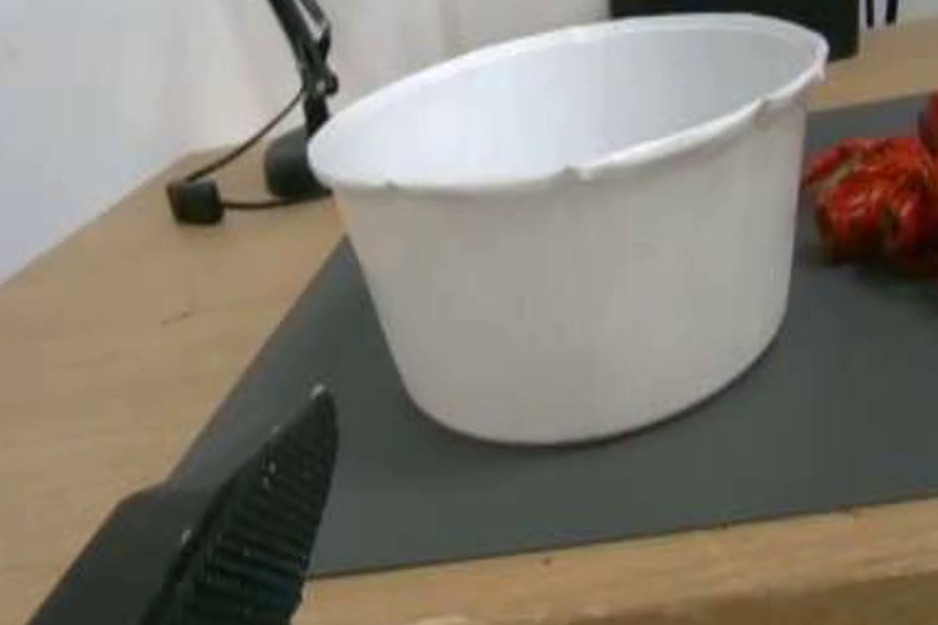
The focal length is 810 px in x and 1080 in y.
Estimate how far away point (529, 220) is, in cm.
27.8
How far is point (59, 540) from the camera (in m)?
0.331
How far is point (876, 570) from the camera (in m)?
0.241
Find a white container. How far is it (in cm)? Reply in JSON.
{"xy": [570, 198], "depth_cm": 27.5}
